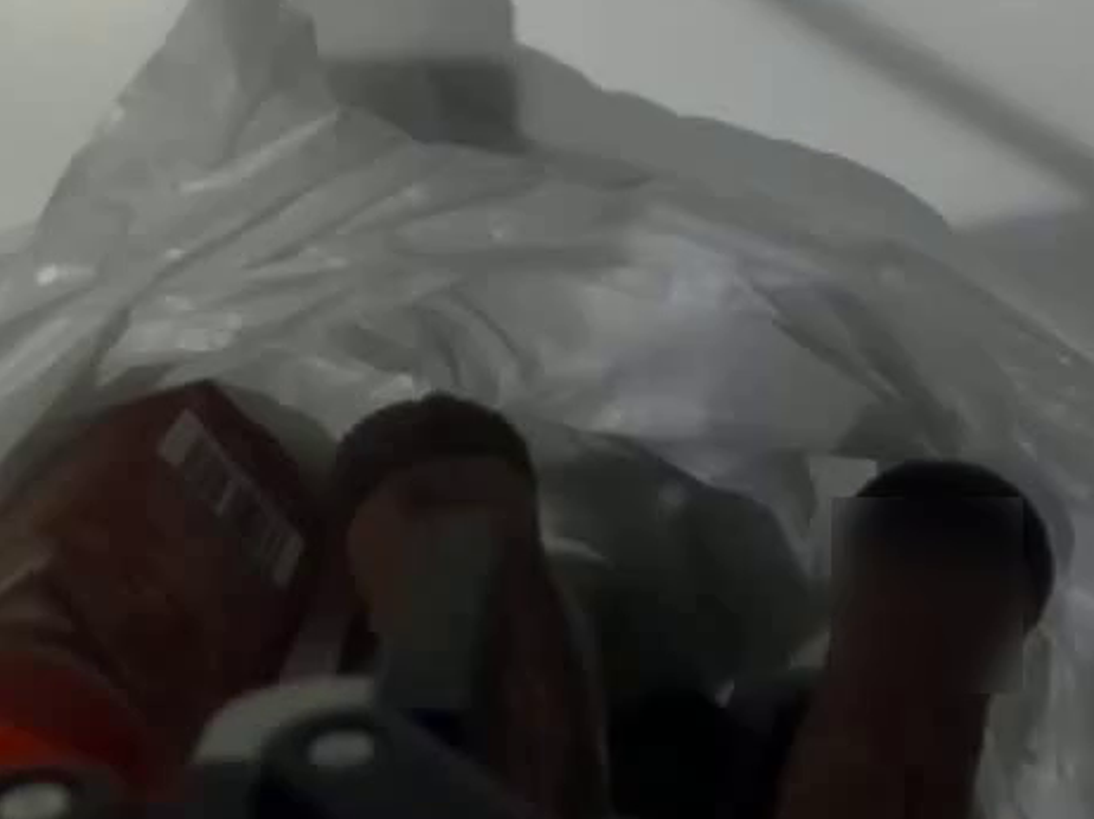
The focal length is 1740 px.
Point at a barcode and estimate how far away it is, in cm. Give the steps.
Location: (202, 462)
Endpoints: (170, 428), (295, 568)
Size in the image = √((295 − 170)² + (568 − 428)²) = 188 px
True size ≈ 2.8 cm
Distance = focal length × true size / size in the image = 1740 × 2.8 / 188 = 25.9 cm
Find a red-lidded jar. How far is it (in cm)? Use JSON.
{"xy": [107, 616], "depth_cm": 22.5}
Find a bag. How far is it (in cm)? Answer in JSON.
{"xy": [728, 337], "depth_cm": 27.5}
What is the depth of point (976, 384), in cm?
28.3
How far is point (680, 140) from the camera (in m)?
0.289
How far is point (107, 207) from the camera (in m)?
0.276
